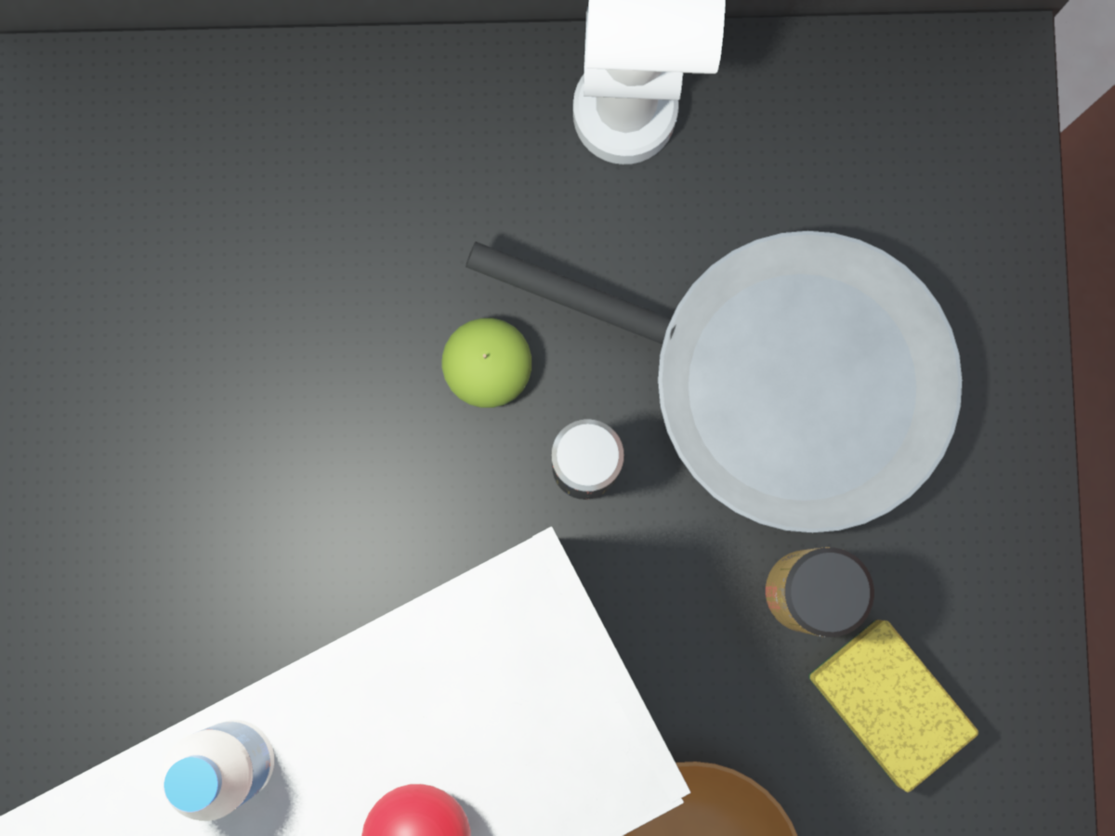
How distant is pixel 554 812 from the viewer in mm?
1042

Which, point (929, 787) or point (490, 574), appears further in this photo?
point (929, 787)

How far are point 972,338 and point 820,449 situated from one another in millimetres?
156

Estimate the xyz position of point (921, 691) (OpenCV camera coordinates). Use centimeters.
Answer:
(28.4, 21.3, 128.9)

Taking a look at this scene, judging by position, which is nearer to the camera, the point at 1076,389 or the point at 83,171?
the point at 83,171

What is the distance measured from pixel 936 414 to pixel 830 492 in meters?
0.105

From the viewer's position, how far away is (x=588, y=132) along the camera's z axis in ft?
4.388

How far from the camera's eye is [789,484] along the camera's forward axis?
1.340 metres

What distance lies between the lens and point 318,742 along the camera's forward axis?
3.432 ft

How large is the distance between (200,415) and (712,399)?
16.45 inches

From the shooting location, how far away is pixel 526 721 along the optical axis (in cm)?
104.7

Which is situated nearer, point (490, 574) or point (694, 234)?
point (490, 574)

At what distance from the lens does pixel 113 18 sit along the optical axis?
1.366 meters

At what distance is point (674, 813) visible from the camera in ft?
4.310

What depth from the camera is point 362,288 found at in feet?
4.462

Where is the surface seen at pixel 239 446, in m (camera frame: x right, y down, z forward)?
(-0.259, 0.023, 1.347)

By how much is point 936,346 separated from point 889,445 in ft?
0.291
